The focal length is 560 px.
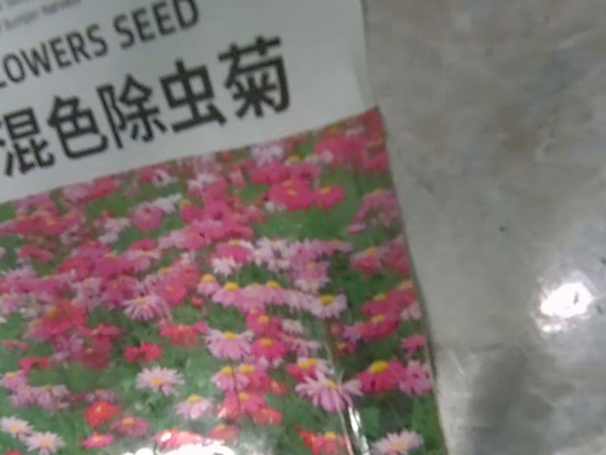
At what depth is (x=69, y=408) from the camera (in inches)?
4.24

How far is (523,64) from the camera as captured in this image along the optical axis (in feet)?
0.276

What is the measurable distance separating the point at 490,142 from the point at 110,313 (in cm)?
7.0

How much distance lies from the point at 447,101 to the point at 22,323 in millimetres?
84

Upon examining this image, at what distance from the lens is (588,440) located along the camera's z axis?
105 millimetres

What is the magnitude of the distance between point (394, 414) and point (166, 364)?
0.043m

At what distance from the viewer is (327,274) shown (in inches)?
3.78

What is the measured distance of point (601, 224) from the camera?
91 mm

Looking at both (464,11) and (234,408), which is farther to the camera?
(234,408)

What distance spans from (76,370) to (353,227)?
59 millimetres

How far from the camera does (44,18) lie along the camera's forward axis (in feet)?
0.273

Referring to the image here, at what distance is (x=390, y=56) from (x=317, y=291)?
37 mm

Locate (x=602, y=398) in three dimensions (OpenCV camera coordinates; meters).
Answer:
(0.050, 0.027, 0.102)

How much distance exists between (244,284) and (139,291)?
0.020 metres

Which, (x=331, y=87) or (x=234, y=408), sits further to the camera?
(x=234, y=408)

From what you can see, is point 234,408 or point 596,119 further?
point 234,408

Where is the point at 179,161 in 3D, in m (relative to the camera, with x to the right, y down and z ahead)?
(-0.021, -0.010, 0.090)

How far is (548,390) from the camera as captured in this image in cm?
10.2

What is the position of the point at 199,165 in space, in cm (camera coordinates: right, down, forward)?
(-1.7, -0.9, 9.0)

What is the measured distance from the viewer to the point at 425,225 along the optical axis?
93mm

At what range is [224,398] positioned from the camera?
106mm
